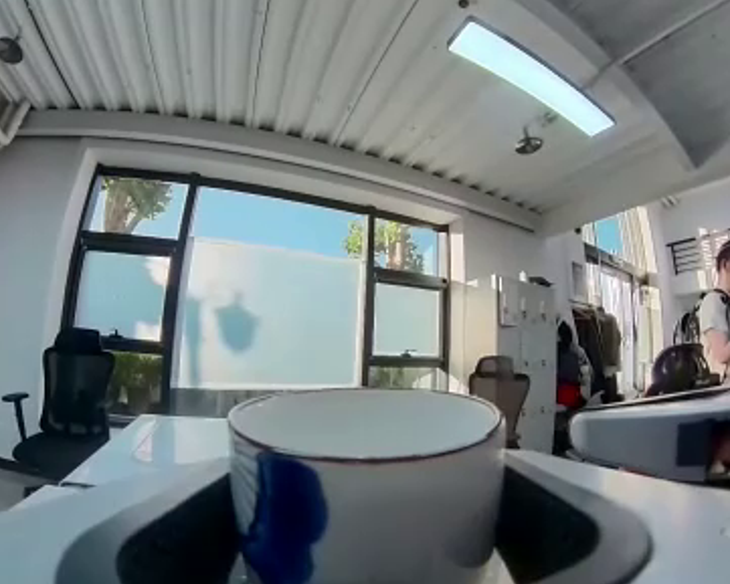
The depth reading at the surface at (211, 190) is 2.5 metres.
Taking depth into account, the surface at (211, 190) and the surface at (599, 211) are 3.8 metres apart.
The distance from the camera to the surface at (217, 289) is 2.4 metres.
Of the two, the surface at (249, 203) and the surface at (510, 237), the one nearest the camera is the surface at (249, 203).
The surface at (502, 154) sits 2.5 metres from the camera.
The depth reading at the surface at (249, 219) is 2.6 metres.
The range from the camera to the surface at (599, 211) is 2.8 metres.
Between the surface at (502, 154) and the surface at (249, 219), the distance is 2.3 metres.
